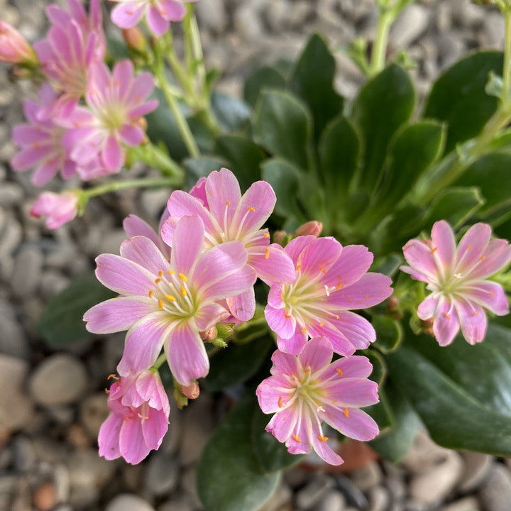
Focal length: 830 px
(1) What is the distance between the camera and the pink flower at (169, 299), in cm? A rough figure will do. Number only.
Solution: 15
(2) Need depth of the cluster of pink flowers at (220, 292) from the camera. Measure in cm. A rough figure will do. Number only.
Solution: 15
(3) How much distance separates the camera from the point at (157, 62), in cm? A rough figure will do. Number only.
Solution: 20
